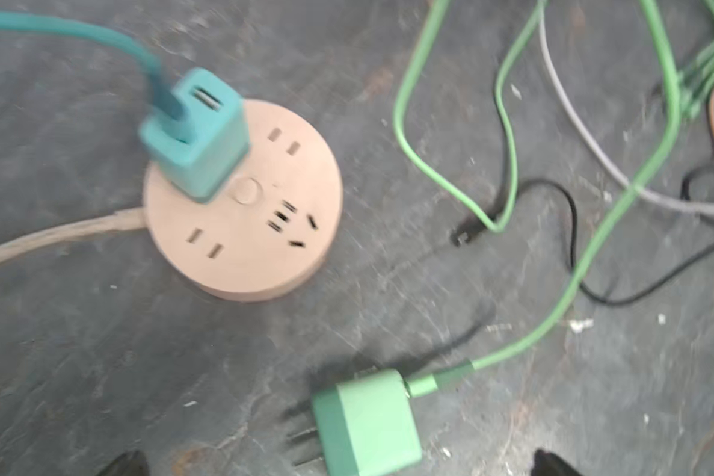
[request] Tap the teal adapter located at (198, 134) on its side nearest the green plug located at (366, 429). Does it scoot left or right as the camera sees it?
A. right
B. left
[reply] B. left
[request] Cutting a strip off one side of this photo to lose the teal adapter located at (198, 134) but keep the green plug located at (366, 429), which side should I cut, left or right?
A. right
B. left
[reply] B. left
